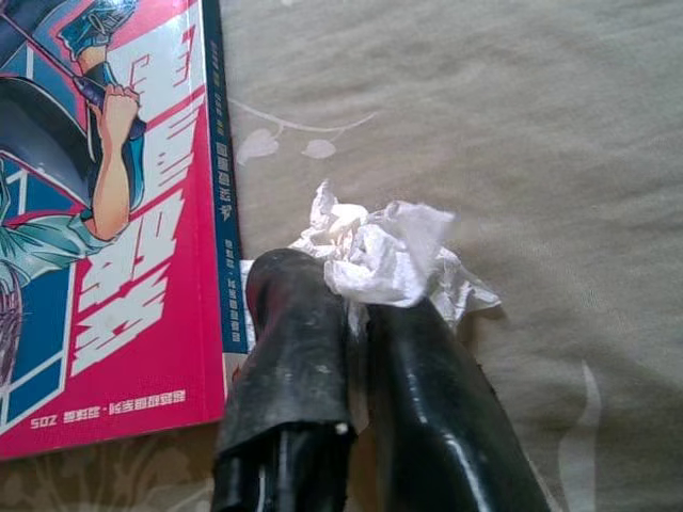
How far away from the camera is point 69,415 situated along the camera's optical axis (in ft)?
0.394

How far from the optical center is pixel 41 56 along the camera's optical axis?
6.50 inches

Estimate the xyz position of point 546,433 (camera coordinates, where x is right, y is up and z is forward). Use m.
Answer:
(0.051, -0.044, 0.105)

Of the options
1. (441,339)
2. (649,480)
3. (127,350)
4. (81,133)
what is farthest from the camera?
(81,133)

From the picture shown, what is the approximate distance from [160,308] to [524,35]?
0.142 metres

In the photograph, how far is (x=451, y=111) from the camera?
13.3 centimetres

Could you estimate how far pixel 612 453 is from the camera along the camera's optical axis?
10.3 centimetres

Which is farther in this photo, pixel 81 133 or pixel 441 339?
pixel 81 133

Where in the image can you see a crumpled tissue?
(388, 250)

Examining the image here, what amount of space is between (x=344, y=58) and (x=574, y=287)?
10.4cm

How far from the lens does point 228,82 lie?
0.512 feet

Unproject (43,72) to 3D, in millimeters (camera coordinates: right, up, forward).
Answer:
(-115, 70, 162)

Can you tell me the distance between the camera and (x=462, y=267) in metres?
0.114

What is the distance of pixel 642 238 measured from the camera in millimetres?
110

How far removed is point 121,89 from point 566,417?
0.574ft

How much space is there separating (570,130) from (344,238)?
2.88 inches

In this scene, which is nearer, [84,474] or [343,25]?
[84,474]

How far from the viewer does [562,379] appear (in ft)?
0.347
